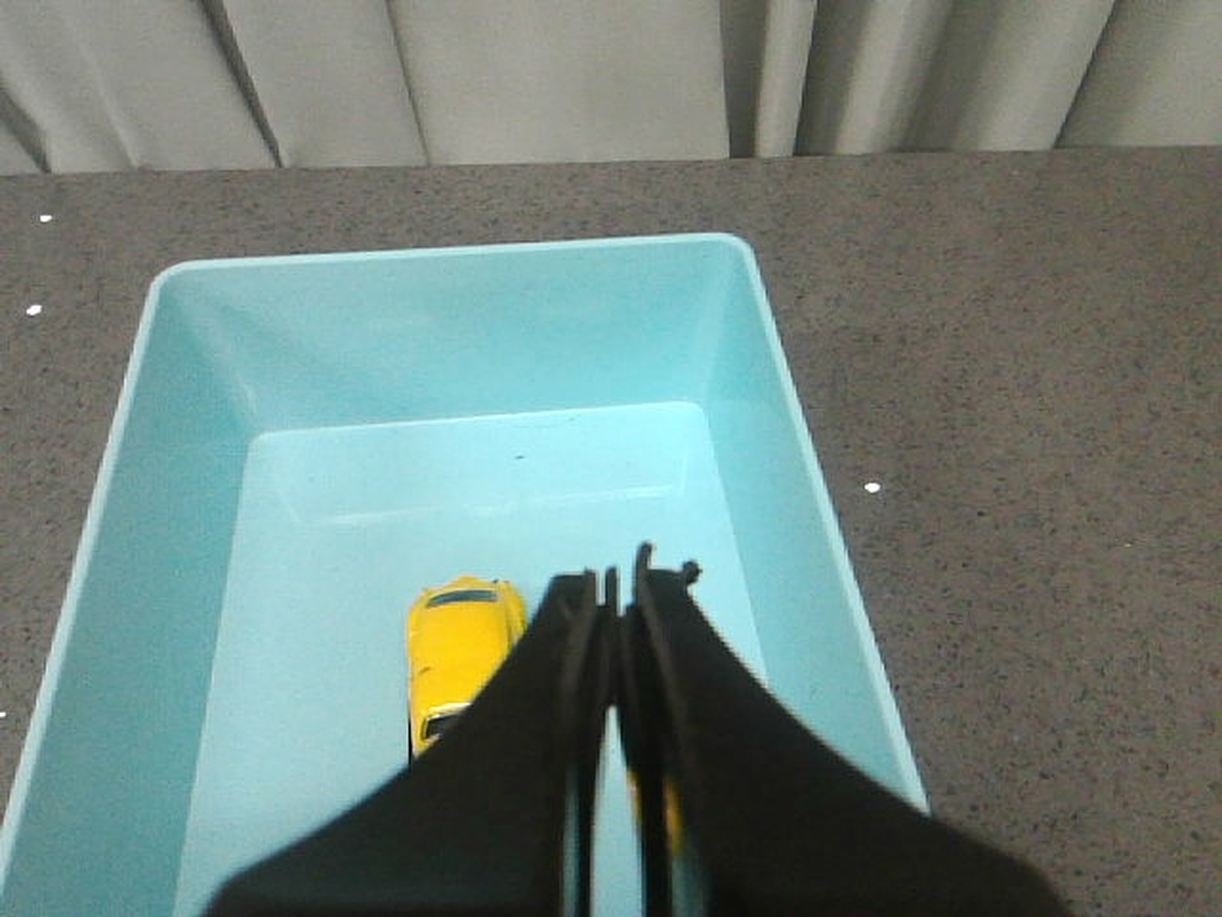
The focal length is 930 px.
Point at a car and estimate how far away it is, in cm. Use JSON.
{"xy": [464, 621], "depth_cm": 34.7}
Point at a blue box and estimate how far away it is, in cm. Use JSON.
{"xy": [346, 430], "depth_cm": 45.0}
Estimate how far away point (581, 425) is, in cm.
45.6
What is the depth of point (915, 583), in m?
0.408
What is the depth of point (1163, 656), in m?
0.388
